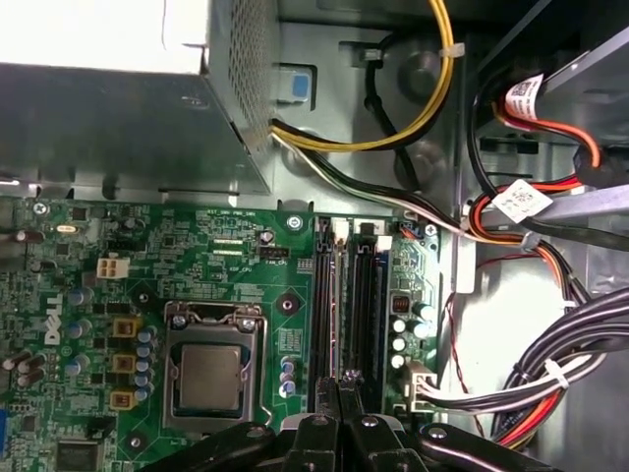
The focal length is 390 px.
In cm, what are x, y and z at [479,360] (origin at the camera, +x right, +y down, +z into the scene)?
(9.5, 6.8, 22.2)

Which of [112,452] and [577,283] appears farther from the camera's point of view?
[112,452]

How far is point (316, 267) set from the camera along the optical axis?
204 millimetres

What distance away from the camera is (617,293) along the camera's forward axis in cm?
15.2

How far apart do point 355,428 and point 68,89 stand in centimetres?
9.8

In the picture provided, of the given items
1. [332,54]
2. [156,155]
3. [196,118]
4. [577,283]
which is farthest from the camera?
[332,54]

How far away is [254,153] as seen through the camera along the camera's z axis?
0.436 feet

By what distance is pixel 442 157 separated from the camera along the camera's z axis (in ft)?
0.721

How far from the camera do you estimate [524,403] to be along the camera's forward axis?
15.7 cm

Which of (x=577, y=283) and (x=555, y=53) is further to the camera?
(x=577, y=283)

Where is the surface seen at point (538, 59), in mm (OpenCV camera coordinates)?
(86, -70, 148)

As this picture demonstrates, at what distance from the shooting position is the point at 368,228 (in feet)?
0.647

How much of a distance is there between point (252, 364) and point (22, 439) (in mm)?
125

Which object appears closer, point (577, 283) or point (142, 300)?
point (577, 283)

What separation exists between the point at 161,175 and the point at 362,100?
11.8cm

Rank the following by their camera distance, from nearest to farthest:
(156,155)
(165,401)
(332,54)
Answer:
(156,155) → (165,401) → (332,54)

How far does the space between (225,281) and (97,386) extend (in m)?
0.086

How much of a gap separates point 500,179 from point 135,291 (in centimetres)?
20.7

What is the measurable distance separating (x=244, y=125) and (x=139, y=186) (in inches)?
4.57

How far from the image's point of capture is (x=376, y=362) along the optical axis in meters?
0.193

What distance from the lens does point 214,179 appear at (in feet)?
0.557

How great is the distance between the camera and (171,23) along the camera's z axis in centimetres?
6.5

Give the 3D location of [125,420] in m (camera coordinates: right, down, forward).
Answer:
(-0.098, 0.093, 0.201)
